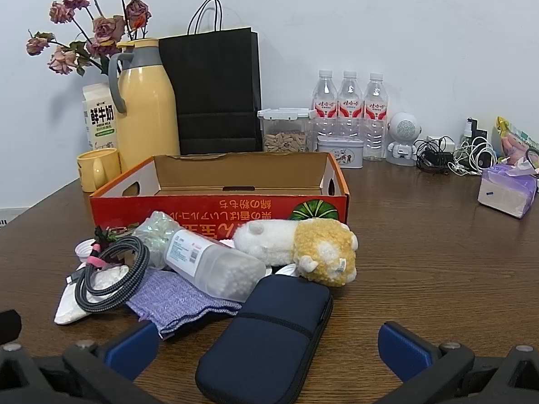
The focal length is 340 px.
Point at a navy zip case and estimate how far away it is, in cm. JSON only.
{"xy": [252, 371], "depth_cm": 21.1}
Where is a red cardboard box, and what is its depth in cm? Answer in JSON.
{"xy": [191, 183], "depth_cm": 60.4}
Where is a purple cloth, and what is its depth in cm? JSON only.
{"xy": [166, 300], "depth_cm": 27.5}
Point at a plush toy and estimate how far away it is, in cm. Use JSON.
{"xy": [320, 246], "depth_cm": 28.1}
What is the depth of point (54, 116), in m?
0.872
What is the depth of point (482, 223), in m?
0.470
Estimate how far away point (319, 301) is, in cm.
27.3
